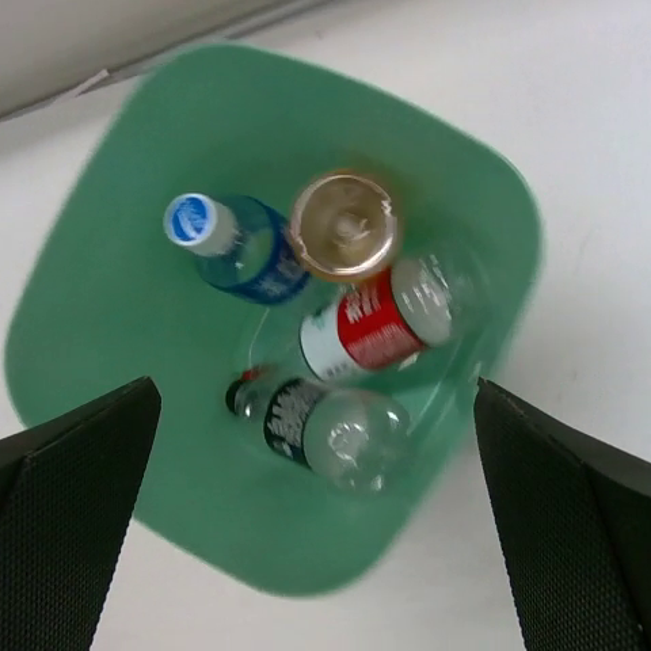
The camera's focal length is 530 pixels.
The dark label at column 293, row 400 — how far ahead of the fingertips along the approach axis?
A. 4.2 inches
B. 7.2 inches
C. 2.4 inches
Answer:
A. 4.2 inches
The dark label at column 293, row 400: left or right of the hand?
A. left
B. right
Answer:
A. left
